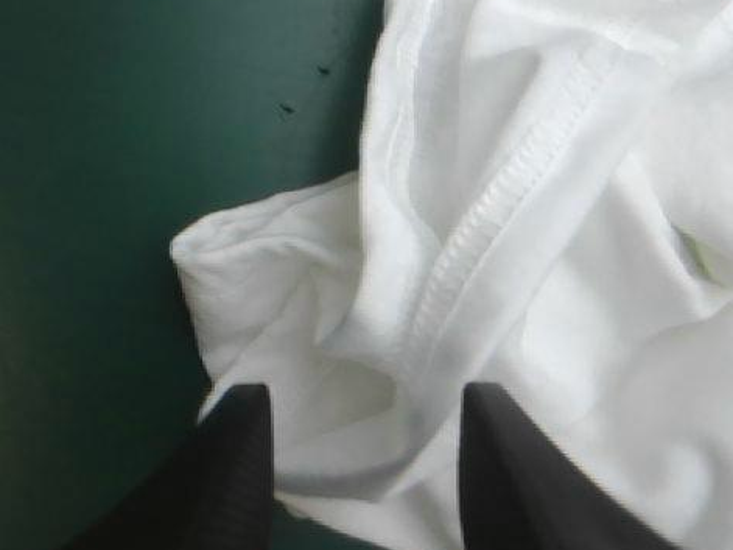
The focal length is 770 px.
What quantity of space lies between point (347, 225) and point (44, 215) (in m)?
0.072

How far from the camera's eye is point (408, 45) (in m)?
0.181

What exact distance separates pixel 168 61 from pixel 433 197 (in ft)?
0.239

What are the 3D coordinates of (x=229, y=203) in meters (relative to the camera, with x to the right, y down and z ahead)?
(-0.034, -0.018, 0.189)

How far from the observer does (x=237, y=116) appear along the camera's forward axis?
7.39 inches

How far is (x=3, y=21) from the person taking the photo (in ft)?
0.581

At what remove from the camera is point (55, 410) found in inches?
7.33

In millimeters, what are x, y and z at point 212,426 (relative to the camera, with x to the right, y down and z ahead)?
(-20, 20, 101)

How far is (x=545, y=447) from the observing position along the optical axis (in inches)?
3.81

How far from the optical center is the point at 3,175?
18.0 centimetres

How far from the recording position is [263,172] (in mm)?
190

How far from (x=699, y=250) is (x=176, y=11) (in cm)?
13.4

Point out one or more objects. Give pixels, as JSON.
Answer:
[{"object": "T-shirt", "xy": [559, 259]}]

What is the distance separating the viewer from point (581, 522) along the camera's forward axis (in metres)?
0.080

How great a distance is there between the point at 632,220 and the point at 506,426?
0.084 metres
